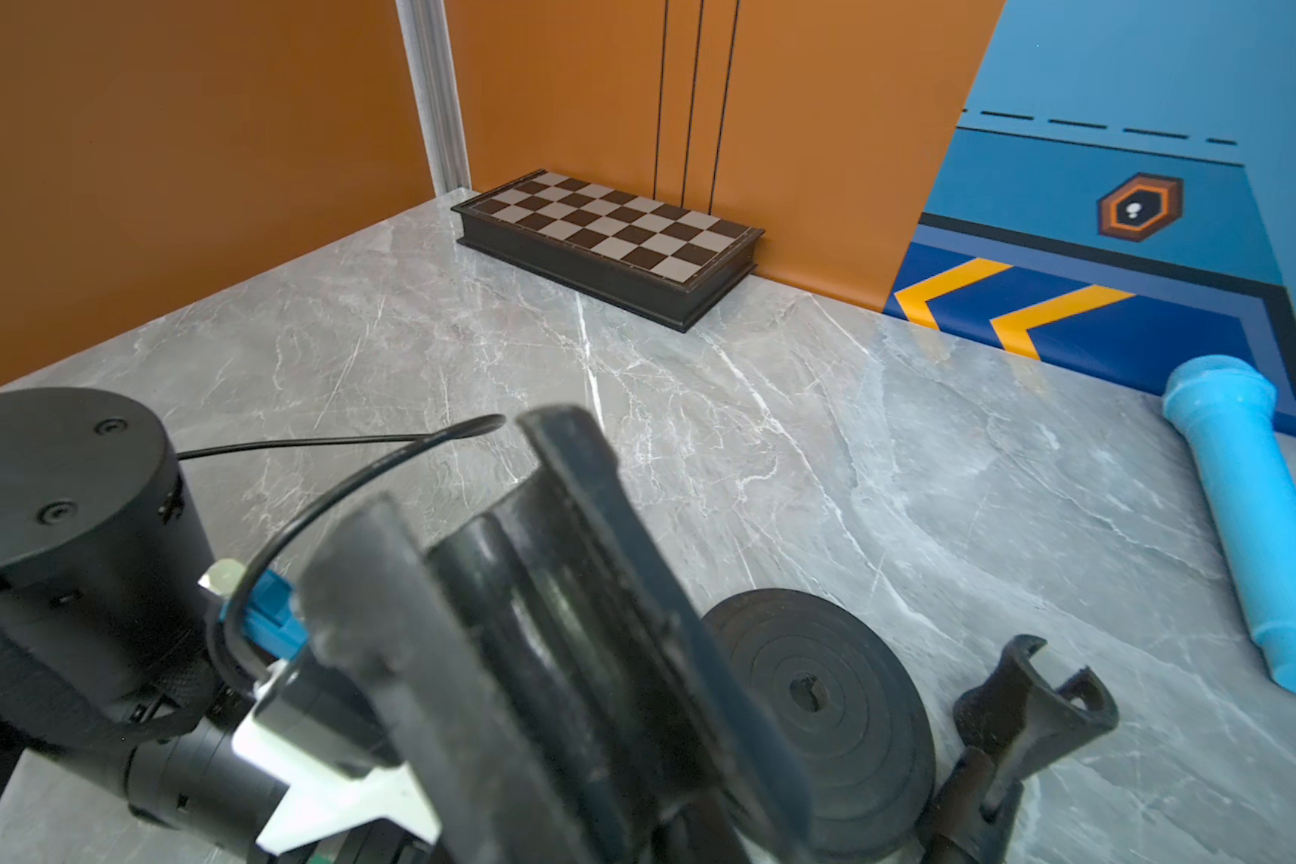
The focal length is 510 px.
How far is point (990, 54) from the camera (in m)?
0.379
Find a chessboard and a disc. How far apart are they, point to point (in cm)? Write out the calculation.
Chessboard: at (657, 256), depth ≈ 49.2 cm
Disc: at (813, 663), depth ≈ 23.7 cm
Offset across the image ≈ 26.7 cm
Depth offset = 49.2 - 23.7 = 25.5 cm
Total distance = sqrt(offset across the image^2 + depth offset^2) = sqrt(26.7^2 + 25.5^2) = 36.9 cm
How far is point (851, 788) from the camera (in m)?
0.204
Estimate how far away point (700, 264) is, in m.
0.478
